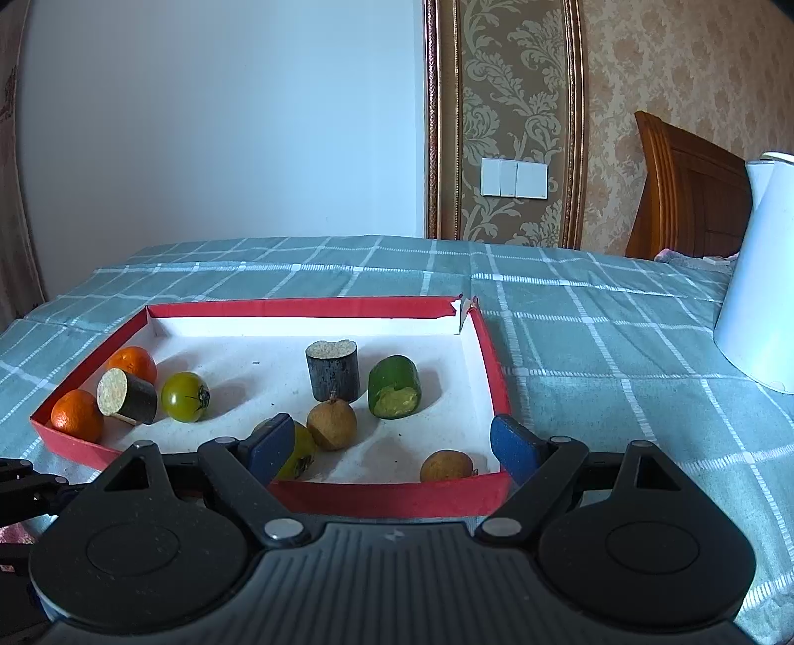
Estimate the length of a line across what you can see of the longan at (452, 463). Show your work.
Physical size ≈ 2.6 cm
Edges: (420, 468), (473, 461)
Size in the image = √((473 - 420)² + (468 - 461)²) = 53 px
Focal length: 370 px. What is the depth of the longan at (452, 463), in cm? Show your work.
Distance from the camera = focal length × physical size / size in the image = 370 × 2.6 / 53 = 18.2 cm
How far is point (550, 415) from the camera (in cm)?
23.1
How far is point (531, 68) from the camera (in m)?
0.667
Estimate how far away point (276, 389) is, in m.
0.259
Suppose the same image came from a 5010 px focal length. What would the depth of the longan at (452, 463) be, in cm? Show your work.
Distance from the camera = focal length × physical size / size in the image = 5010 × 2.6 / 53 = 245.8 cm
